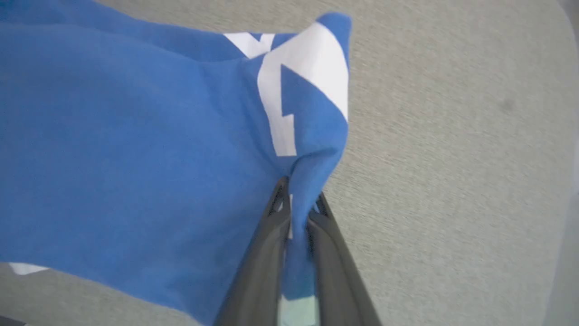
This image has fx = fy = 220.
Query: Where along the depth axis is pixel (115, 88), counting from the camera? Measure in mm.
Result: 121 millimeters.
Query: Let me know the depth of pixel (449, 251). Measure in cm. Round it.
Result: 18 centimeters.
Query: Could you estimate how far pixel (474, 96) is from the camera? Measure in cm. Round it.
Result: 18 centimeters.
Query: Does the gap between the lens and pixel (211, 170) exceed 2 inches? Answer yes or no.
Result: Yes.
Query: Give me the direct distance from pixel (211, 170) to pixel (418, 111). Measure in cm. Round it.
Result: 16 centimeters.
